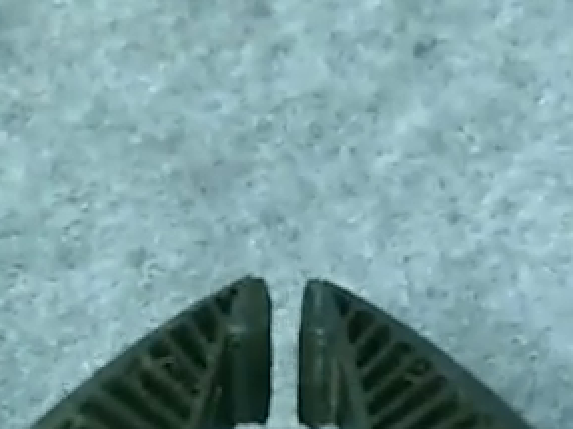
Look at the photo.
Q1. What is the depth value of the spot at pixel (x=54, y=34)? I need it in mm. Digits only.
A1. 140

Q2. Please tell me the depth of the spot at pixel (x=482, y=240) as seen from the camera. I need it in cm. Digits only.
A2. 14.3

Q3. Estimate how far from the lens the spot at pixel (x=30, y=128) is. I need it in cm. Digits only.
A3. 14.5

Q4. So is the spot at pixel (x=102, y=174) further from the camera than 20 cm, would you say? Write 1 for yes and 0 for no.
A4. 0

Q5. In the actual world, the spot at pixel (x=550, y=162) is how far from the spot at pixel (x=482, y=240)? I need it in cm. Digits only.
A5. 1.6

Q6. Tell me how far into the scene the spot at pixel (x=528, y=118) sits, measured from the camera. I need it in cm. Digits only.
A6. 13.6

